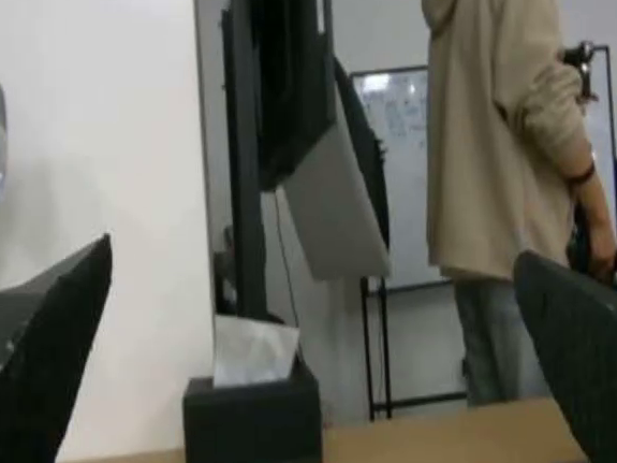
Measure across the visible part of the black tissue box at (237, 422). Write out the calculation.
Physical size ~ 19.6 cm
Edge pixels: (185, 430), (320, 411)
Apparent size = sqrt((320 - 185)**2 + (430 - 411)**2) = 136 px
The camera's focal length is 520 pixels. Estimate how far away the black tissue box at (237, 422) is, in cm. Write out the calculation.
Distance = focal length * physical size / apparent size = 520 * 19.6 / 136 = 74.9 cm
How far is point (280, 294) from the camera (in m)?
3.120
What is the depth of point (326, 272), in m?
2.234
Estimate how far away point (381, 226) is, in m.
1.986
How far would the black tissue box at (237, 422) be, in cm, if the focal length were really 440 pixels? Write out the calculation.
Distance = focal length * physical size / apparent size = 440 * 19.6 / 136 = 63.4 cm
